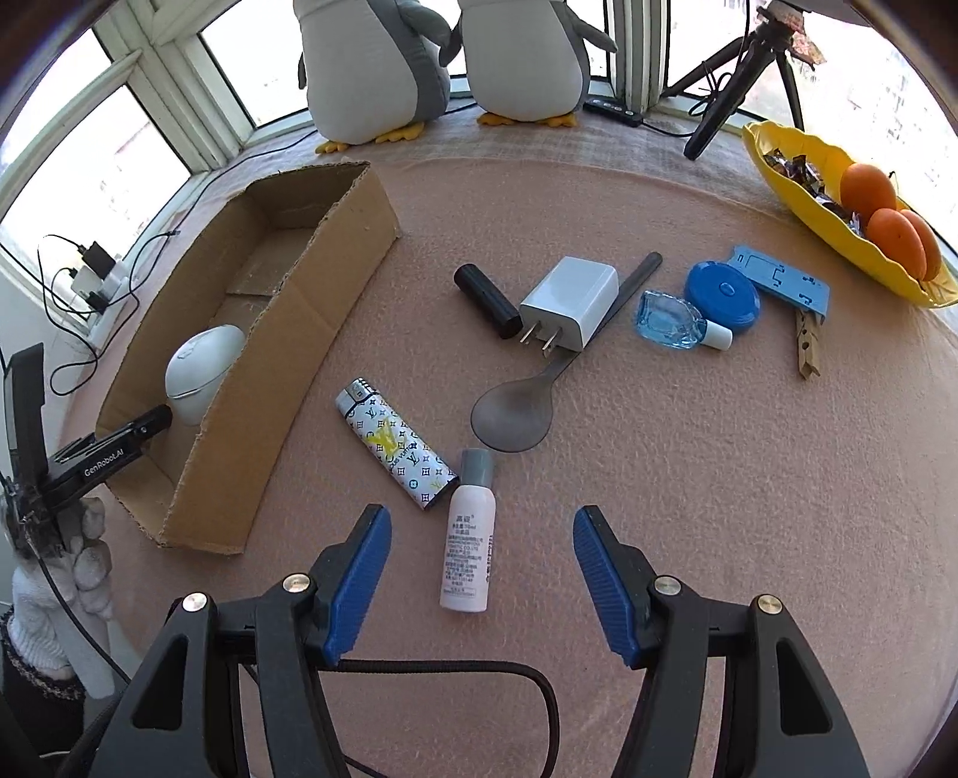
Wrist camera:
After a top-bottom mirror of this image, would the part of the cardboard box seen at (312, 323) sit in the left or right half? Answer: Left
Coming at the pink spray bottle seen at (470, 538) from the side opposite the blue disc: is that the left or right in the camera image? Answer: Left
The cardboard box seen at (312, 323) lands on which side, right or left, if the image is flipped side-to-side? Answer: Right
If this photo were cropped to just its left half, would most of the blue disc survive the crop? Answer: No
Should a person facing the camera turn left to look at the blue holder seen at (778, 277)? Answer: Yes
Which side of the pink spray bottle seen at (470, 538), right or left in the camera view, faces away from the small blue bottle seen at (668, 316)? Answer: Left
